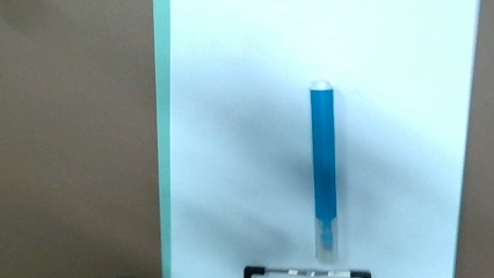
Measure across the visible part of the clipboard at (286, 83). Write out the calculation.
Physical size ≈ 22.1 cm
Opposite edges: (156, 81), (470, 87)
Apparent size = √((470 - 156)² + (87 - 81)²) = 314 px
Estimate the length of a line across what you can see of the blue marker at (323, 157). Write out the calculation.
Physical size ≈ 13.4 cm
Opposite edges: (321, 81), (326, 262)
Apparent size = √((326 - 321)² + (262 - 81)²) = 181 px
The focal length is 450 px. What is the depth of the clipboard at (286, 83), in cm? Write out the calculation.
Distance from the camera = focal length · physical size / apparent size = 450 · 22.1 / 314 = 31.7 cm
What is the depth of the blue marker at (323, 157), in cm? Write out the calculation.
Distance from the camera = focal length · physical size / apparent size = 450 · 13.4 / 181 = 33.3 cm
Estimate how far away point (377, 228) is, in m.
0.329
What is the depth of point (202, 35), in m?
0.315
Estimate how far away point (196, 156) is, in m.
0.329
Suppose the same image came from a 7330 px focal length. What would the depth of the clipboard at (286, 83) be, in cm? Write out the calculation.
Distance from the camera = focal length · physical size / apparent size = 7330 · 22.1 / 314 = 515.9 cm
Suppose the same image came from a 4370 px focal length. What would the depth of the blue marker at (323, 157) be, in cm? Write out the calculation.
Distance from the camera = focal length · physical size / apparent size = 4370 · 13.4 / 181 = 323.5 cm
